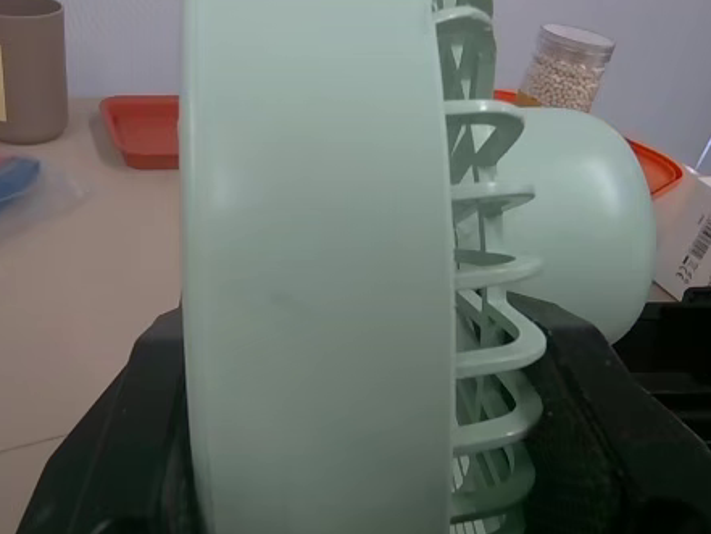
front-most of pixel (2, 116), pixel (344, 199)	pixel (344, 199)
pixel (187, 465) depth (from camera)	2.4 inches
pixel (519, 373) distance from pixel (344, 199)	1.3 inches
